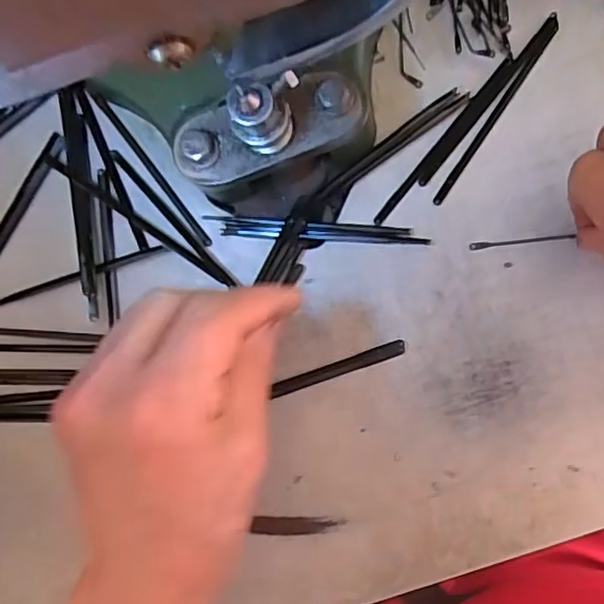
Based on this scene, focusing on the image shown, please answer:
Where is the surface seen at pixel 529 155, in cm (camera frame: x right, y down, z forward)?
(10.8, -6.9, 27.6)

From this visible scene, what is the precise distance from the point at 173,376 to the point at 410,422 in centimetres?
12.3

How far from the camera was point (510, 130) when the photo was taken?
27.9cm

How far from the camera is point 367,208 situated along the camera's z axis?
291 mm

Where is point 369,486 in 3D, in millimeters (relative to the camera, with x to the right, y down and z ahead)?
(32, 89, 275)

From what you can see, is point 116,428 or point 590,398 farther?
point 590,398

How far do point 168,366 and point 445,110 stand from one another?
17.9 cm

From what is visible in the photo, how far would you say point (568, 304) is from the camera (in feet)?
0.860

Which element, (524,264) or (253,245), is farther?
(253,245)

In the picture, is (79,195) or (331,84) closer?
(331,84)

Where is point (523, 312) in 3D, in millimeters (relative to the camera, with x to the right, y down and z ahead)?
(105, 5, 268)

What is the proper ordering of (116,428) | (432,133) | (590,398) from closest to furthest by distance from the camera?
(116,428) < (590,398) < (432,133)

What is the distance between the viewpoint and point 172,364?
19.9 cm

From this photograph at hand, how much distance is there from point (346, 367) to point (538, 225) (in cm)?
11.4

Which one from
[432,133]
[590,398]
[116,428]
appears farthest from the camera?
[432,133]

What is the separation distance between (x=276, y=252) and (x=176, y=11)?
0.516 ft

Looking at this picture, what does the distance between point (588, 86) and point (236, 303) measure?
0.638 feet

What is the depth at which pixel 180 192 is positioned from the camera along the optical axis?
0.310 meters

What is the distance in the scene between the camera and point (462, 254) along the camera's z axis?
278 mm

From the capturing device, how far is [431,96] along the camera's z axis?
0.949 feet

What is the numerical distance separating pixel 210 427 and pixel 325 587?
0.126 m

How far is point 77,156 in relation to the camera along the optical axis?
321 mm

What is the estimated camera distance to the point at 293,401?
0.939 ft
